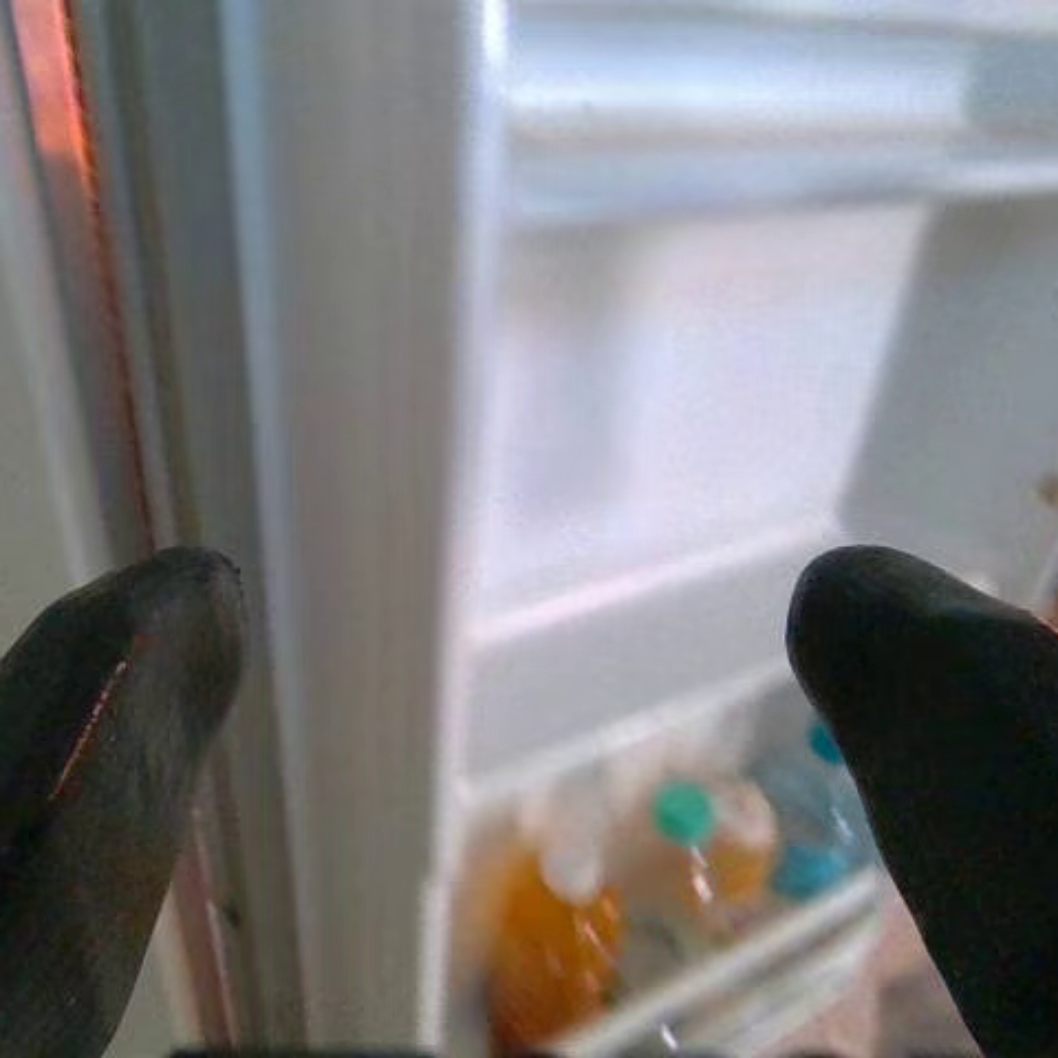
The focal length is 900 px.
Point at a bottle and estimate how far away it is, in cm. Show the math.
Location: (556, 946)
Edge pixels: (500, 927), (618, 941)
Size in the image = sqrt((618 - 500)^2 + (941 - 927)^2) = 119 px
Physical size: about 5.9 cm
Depth = focal length * physical size / size in the image = 900 * 5.9 / 119 = 44.6 cm
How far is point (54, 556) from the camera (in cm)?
28.3
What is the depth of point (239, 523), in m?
0.273
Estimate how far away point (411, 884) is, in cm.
29.3
